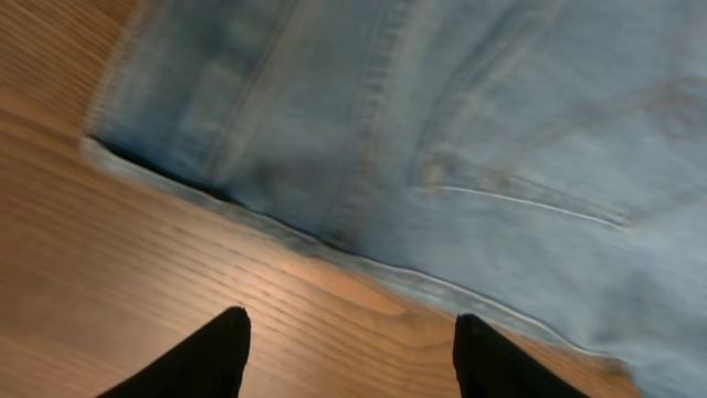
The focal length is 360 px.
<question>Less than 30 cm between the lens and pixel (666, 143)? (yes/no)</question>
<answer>yes</answer>
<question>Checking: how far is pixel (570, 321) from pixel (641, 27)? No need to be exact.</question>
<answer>17 cm</answer>
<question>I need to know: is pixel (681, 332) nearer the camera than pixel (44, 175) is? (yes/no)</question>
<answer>no</answer>
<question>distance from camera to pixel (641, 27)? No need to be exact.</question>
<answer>17 cm</answer>
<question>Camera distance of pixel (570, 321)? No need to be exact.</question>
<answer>23 cm</answer>
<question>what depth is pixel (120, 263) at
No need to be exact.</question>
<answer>19 cm</answer>
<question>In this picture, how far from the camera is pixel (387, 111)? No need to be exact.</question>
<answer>17 cm</answer>
